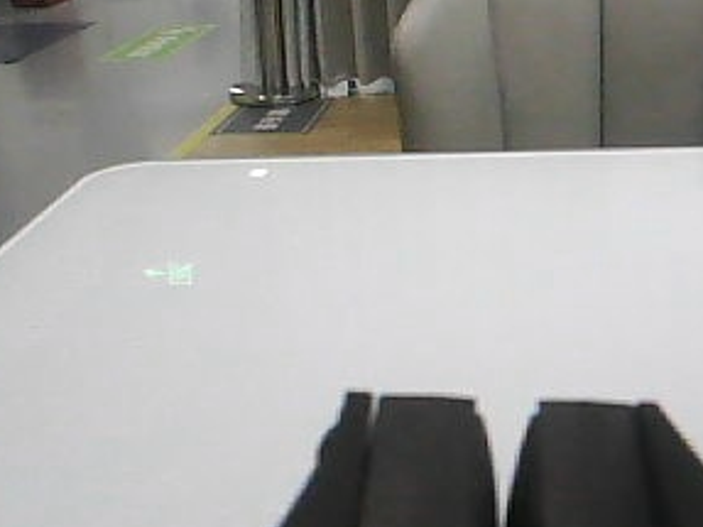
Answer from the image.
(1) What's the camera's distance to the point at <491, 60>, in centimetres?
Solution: 131.1 cm.
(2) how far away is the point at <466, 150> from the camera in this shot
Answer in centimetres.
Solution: 130.7 cm.
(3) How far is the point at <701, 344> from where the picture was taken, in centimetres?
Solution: 58.3 cm.
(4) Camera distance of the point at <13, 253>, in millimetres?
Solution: 786 mm.
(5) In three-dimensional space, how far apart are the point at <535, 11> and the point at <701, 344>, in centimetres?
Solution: 80.5 cm.
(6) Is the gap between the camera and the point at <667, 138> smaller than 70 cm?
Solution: No.
